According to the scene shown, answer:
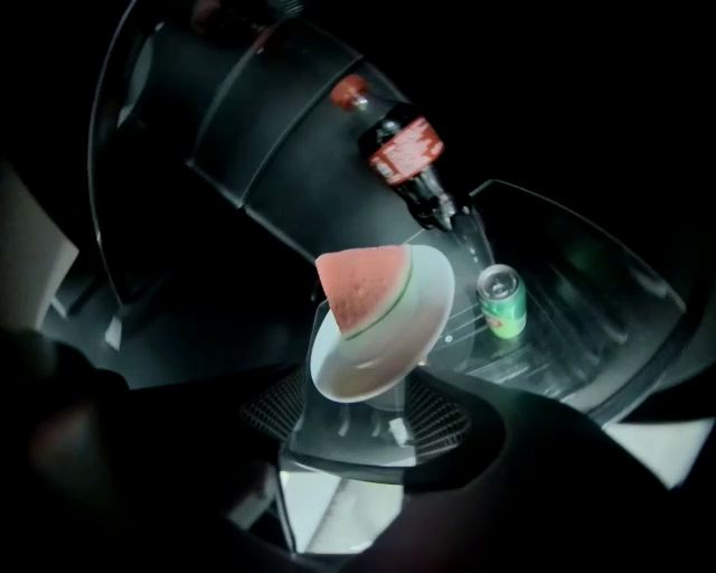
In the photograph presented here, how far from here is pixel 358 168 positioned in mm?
213

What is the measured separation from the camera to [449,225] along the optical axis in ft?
0.484

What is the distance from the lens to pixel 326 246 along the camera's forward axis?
1.000ft

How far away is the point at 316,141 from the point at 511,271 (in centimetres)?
31.1

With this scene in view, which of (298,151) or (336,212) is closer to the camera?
(298,151)

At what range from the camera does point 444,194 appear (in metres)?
0.129

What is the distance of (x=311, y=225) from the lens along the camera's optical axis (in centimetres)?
27.8

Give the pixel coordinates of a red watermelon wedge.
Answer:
(364, 284)

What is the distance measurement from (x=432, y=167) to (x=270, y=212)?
260mm

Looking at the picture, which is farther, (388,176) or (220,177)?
(220,177)

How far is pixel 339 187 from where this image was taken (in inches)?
9.19

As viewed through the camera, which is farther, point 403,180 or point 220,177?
point 220,177

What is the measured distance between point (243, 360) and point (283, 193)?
9.71 inches

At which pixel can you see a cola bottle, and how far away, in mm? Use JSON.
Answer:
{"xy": [404, 151], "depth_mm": 106}

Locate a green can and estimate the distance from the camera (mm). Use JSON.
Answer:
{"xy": [502, 301], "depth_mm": 168}

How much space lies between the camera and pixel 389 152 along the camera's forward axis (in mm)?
109

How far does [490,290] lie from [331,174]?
271mm

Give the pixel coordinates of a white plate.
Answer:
(385, 335)

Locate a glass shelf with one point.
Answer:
(335, 431)

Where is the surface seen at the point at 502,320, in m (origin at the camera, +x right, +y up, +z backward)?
(0.198, -0.049, -0.187)

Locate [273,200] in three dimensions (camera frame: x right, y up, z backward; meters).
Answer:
(-0.140, 0.140, -0.248)

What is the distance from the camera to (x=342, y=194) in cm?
24.1
